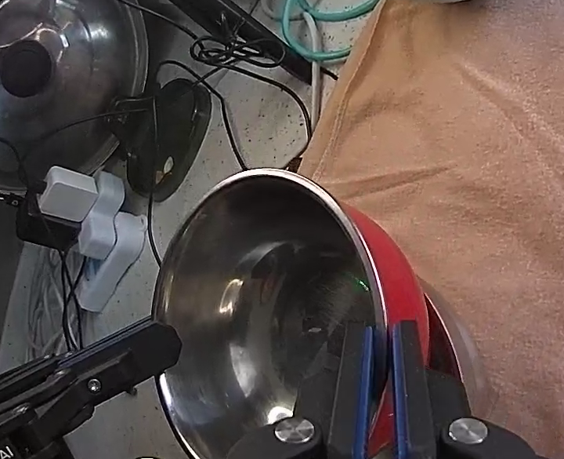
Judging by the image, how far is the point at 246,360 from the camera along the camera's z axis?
0.659 feet

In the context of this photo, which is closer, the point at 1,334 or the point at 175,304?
the point at 175,304

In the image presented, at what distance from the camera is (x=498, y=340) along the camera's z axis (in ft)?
0.699

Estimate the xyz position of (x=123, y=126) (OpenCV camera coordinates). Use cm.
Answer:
(-18.4, -11.3, 52.6)

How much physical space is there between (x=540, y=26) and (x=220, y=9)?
0.233 m

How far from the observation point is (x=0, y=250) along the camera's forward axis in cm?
64.0

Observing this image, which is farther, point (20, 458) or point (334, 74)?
point (334, 74)

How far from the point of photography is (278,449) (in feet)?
0.255

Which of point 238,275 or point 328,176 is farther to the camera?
point 328,176

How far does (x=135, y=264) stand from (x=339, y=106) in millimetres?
305

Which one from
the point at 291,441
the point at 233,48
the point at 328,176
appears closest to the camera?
the point at 291,441

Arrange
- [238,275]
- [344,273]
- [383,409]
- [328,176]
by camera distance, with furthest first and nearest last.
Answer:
[328,176] → [238,275] → [344,273] → [383,409]

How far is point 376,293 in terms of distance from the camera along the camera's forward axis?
0.416 feet

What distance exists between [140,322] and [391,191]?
0.158 meters

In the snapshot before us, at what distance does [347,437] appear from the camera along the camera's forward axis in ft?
0.261

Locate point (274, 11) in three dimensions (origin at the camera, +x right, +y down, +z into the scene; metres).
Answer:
(-0.014, -0.214, 0.448)

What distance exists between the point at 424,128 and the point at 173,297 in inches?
6.60

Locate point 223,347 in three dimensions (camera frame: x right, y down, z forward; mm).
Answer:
(-26, 49, 201)

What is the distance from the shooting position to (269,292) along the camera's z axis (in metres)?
0.198

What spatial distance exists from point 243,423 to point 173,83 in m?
0.409

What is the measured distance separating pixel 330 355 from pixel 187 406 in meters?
0.103

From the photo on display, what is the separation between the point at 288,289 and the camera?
19.5 cm

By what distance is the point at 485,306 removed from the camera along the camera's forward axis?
222mm
